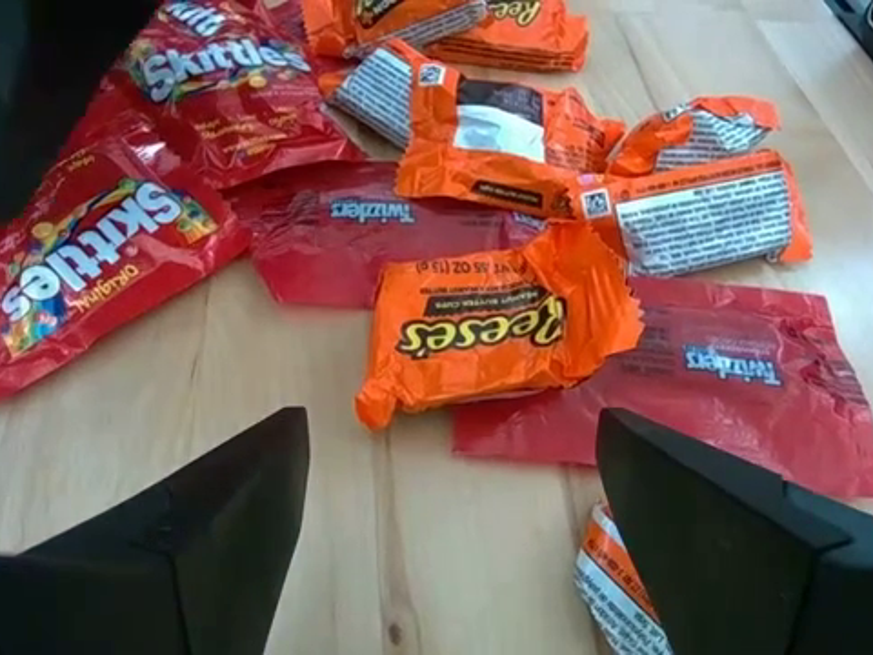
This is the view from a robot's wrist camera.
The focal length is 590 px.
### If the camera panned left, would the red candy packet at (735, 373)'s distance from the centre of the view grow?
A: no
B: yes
B

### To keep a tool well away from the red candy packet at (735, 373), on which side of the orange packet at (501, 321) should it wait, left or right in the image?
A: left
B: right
A

